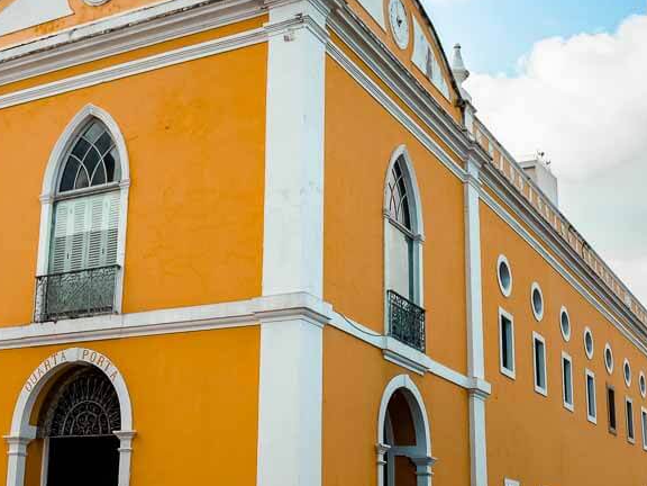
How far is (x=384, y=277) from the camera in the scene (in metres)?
16.6

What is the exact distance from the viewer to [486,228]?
22.0m

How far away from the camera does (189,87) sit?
614 inches

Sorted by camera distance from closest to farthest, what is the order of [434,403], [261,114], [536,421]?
1. [261,114]
2. [434,403]
3. [536,421]

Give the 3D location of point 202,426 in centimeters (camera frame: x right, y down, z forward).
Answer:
(-166, 252, 1388)

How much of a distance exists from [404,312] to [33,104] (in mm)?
7211

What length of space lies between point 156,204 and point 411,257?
16.2 ft

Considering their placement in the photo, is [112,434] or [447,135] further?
[447,135]

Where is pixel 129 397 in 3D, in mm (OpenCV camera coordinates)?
(-2814, 2240, 14633)

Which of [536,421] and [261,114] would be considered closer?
[261,114]

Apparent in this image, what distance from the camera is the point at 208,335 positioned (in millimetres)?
14245

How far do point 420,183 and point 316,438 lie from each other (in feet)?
21.4

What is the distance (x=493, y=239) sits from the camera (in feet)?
73.6

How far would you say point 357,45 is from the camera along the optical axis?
16.2 m

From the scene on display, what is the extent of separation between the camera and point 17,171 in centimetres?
1701

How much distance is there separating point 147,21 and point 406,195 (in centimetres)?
542

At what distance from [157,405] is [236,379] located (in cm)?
137

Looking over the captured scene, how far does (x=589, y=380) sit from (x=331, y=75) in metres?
17.3

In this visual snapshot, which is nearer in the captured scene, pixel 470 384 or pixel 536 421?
pixel 470 384

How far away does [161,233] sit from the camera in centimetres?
1515

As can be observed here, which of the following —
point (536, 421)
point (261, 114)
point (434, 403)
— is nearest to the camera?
point (261, 114)

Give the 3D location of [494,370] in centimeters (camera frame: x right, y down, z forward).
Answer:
(353, 264, 2113)

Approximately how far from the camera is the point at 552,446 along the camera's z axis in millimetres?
24699
